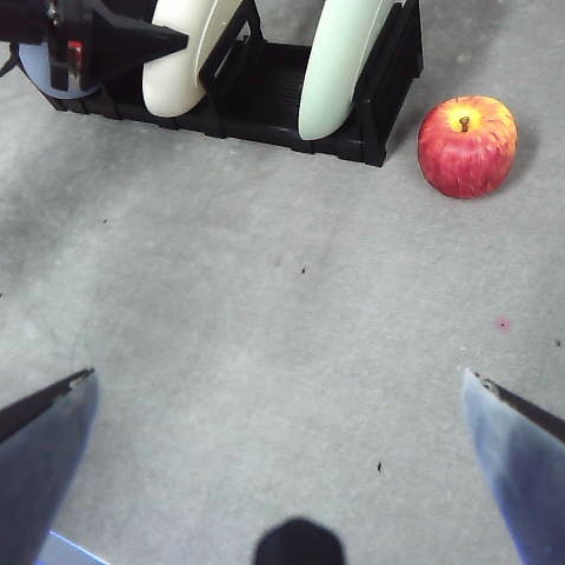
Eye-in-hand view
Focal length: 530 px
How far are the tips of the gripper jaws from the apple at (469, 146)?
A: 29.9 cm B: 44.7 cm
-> A: 29.9 cm
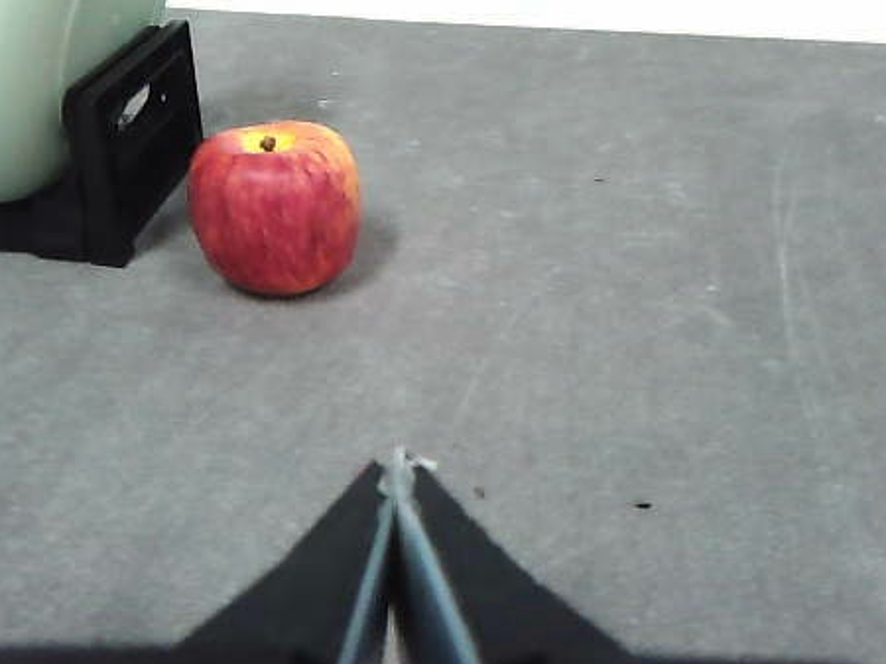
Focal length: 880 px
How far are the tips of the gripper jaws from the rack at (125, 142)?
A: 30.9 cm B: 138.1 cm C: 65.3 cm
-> A: 30.9 cm
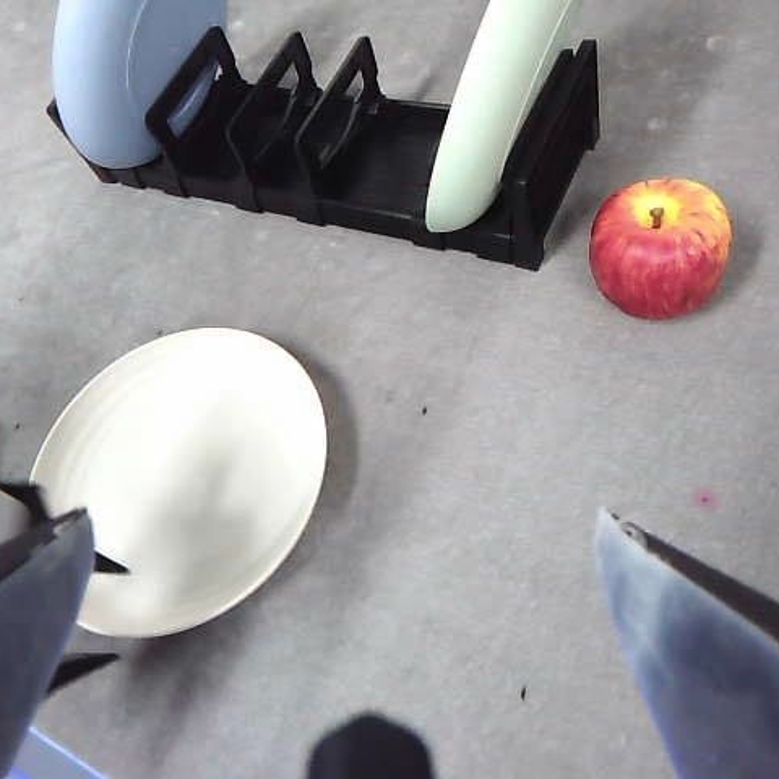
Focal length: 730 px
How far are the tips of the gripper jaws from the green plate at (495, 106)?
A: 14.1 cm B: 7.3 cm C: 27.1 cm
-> C: 27.1 cm
